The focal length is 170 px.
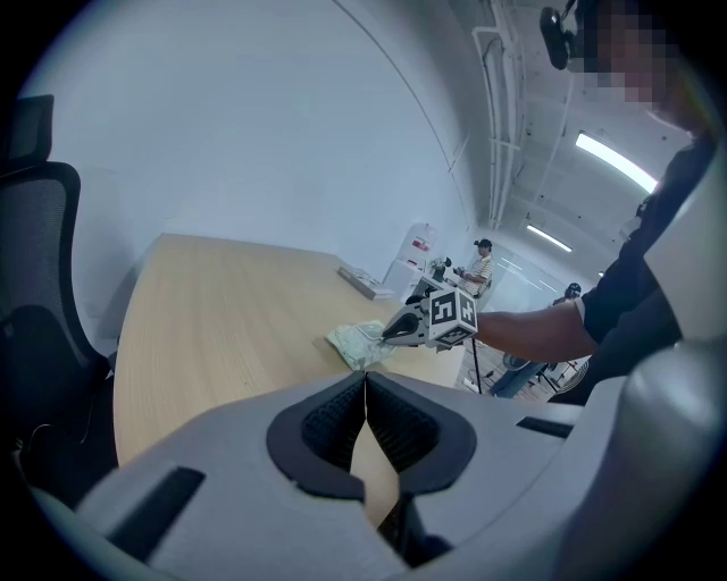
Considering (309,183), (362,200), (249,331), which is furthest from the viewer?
(362,200)

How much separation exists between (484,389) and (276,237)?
8.889 ft

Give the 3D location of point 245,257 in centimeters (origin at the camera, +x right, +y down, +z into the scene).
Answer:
(-47.0, -11.9, 59.9)

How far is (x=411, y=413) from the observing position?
0.203 ft

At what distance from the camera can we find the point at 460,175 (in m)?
2.048

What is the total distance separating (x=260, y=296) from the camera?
1.438 ft

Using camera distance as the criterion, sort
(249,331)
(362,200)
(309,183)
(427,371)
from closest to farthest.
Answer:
1. (249,331)
2. (427,371)
3. (309,183)
4. (362,200)

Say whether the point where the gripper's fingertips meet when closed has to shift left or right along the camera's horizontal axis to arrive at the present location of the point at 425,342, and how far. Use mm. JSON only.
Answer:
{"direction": "right", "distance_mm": 112}

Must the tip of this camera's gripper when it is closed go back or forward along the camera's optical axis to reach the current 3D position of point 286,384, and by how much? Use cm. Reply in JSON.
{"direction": "forward", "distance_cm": 15.0}

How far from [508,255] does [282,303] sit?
516.2cm

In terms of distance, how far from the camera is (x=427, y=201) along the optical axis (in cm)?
178.9

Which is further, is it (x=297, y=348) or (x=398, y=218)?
(x=398, y=218)

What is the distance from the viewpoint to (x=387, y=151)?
105.2 centimetres

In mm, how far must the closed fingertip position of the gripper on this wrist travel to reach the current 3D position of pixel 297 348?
289

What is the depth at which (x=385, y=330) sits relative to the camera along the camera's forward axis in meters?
0.391

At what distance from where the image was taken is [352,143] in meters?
0.846

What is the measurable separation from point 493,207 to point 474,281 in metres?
1.914

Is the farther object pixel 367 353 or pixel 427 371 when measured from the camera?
pixel 427 371

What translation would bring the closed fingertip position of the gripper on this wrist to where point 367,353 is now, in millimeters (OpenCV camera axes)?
(0, 91, 245)

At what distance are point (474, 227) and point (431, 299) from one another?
496.5 centimetres

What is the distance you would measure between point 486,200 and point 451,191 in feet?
7.911

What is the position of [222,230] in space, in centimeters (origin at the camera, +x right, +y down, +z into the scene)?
(-65.2, -25.8, 63.5)

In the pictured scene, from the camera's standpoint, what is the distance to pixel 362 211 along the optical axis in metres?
1.216

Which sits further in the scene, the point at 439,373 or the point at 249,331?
the point at 439,373

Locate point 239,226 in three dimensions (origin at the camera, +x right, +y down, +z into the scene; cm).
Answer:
(-59.4, -28.8, 68.5)

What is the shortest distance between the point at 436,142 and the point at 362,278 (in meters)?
1.660

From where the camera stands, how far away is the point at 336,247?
122.4cm
